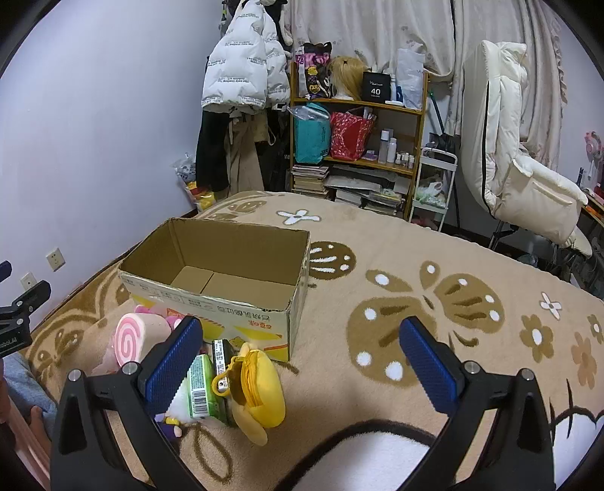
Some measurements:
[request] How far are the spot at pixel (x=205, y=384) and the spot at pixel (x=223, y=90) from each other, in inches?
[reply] 40.2 in
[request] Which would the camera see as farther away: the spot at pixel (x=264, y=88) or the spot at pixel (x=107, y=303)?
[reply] The spot at pixel (x=264, y=88)
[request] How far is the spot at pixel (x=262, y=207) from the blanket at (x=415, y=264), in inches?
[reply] 16.6 in
